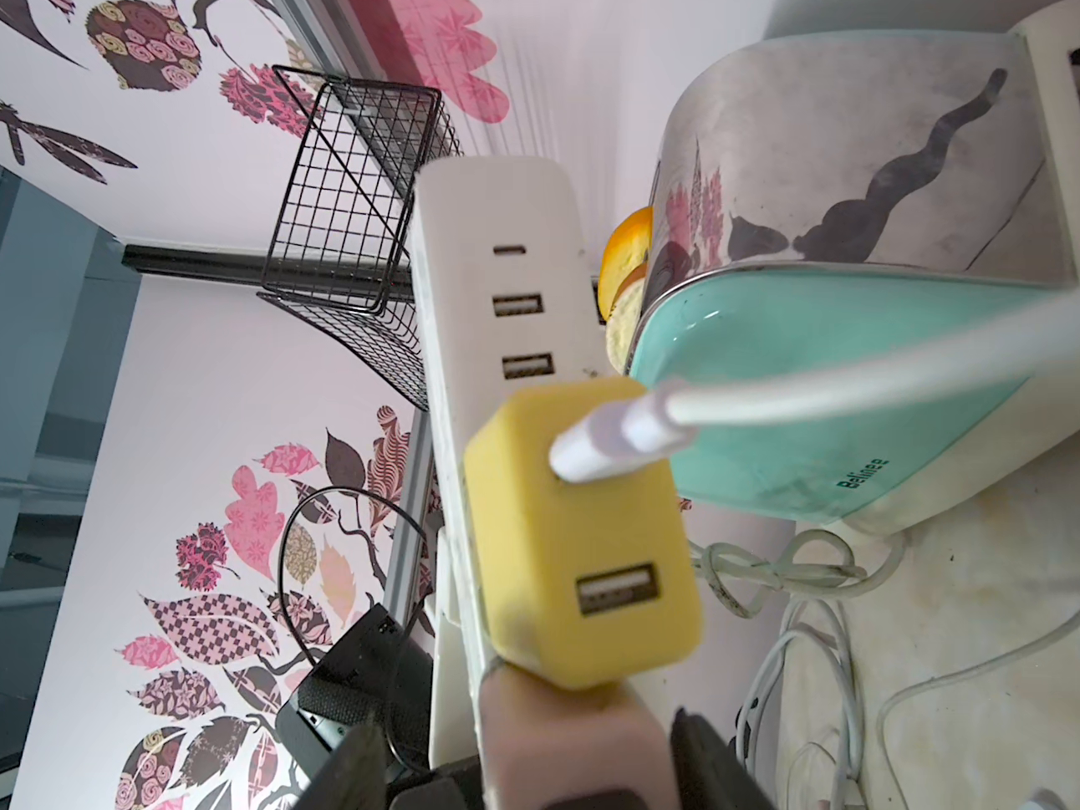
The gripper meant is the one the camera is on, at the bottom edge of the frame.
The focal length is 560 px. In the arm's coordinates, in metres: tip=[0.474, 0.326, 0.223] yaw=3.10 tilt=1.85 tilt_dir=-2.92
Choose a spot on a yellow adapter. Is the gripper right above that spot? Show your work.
Yellow adapter: pixel (575, 548)
Where the gripper would land: right of the image
Offset right in the image ≈ 0.012 m, ignoring height (the point only appears left of the landing spot because of the viewpoint)
Offset up in the image ≈ -0.039 m
Image right, in the arm's axes = (cos(yaw), sin(yaw)) = (cos(3.10), sin(3.10)) = (-0.999, 0.042)
Image up, in the arm's axes = (-sin(yaw), cos(yaw)) = (-0.042, -0.999)
Move = offset right * image right + offset up * image up = 0.012 * (-0.999, 0.042) + (-0.039) * (-0.042, -0.999) = (-0.010, 0.039) m
Goal = tip + move = (0.474, 0.326) + (-0.010, 0.039) = (0.464, 0.365) m
Length of the move = sqrt((-0.010)^2 + 0.039^2) = 0.040 m
Lined up (within 0.02 m)? 0.040 >= 0.02, so no
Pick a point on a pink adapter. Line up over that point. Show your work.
Pink adapter: pixel (571, 782)
Where the gripper would land: right of the image
Offset right in the image ≈ -0.010 m
Offset up in the image ≈ -0.021 m
Image right, in the arm's axes = (cos(yaw), sin(yaw)) = (cos(3.10), sin(3.10)) = (-0.999, 0.042)
Image up, in the arm's axes = (-sin(yaw), cos(yaw)) = (-0.042, -0.999)
Move = offset right * image right + offset up * image up = -0.010 * (-0.999, 0.042) + (-0.021) * (-0.042, -0.999) = (0.011, 0.021) m
Goal = tip + move = (0.474, 0.326) + (0.011, 0.021) = (0.485, 0.347) m
Length of the move = sqrt(0.011^2 + 0.021^2) = 0.024 m
Already lined up (within 0.02 m)? 0.024 >= 0.02, so no
